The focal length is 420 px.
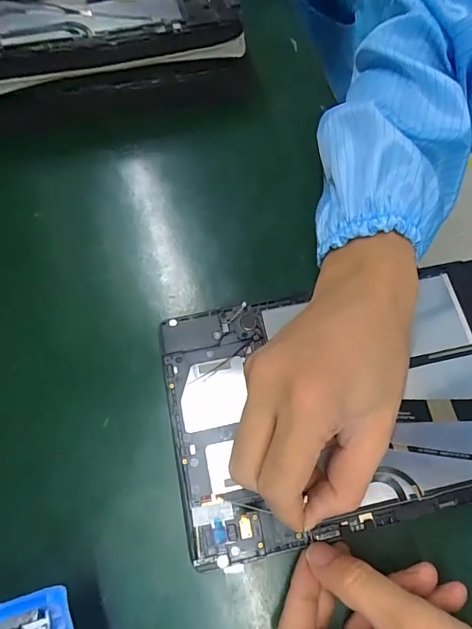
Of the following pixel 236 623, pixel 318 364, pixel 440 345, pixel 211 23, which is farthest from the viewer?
pixel 211 23

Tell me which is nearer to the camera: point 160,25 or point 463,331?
point 463,331

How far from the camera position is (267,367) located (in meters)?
0.18

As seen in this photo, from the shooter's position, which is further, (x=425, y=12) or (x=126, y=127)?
(x=126, y=127)

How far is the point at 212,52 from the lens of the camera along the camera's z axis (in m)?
0.35

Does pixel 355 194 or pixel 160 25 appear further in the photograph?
pixel 160 25

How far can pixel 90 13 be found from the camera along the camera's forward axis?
1.152ft

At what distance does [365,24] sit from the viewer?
28.38 inches

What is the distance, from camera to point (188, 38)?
336mm

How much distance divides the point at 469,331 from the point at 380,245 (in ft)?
0.30

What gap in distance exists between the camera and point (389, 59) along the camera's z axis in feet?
0.93

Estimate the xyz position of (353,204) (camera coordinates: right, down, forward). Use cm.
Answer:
(7.0, -6.1, 24.5)

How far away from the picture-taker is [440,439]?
9.10 inches

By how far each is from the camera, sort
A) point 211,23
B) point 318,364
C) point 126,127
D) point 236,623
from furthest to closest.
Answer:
point 126,127 → point 211,23 → point 236,623 → point 318,364

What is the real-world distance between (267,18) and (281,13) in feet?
0.07

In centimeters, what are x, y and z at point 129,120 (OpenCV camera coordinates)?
(-8.6, -15.8, 38.2)

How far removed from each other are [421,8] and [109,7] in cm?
22.7

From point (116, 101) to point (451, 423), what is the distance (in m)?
0.35

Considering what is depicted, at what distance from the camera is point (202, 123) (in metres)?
0.41

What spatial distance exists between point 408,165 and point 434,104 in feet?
0.21

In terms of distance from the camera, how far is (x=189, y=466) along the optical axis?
23.5 centimetres

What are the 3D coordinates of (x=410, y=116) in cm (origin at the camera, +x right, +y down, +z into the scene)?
(11.1, -12.0, 26.7)

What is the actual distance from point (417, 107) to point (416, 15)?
61mm
